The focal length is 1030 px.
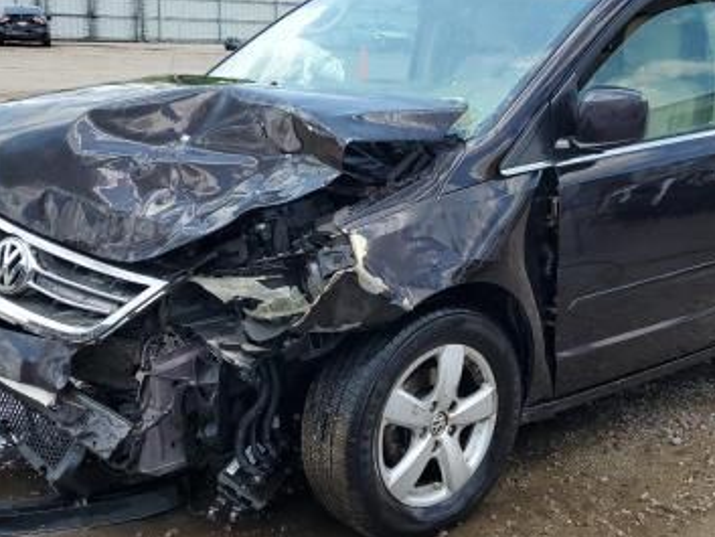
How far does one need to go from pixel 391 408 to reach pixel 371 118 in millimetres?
874

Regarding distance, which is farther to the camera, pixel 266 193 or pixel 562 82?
pixel 562 82

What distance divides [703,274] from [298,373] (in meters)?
1.84

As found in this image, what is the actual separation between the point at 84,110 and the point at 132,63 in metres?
27.8

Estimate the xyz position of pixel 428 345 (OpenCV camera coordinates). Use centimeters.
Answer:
(22, 23, 313)

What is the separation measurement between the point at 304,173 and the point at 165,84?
1264mm

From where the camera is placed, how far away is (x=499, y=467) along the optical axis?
3.50 m

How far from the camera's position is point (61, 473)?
307 cm

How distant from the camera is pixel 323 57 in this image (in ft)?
14.0

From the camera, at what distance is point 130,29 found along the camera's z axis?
162 ft

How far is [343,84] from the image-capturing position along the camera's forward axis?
403 centimetres

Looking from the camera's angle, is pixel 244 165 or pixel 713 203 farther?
pixel 713 203

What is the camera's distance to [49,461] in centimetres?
321

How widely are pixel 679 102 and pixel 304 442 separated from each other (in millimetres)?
1981

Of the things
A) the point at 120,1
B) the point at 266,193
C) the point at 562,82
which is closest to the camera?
the point at 266,193

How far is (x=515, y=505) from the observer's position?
3.63 metres

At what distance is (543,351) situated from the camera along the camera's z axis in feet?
11.6

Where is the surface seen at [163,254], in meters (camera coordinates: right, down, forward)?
(-0.53, -0.04, 2.88)

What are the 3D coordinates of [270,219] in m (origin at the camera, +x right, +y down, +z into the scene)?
(-0.24, -0.14, 2.98)

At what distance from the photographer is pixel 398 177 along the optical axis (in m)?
3.15

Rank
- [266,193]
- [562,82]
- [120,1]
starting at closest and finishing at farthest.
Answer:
[266,193], [562,82], [120,1]

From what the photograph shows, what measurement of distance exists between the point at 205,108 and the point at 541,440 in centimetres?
193
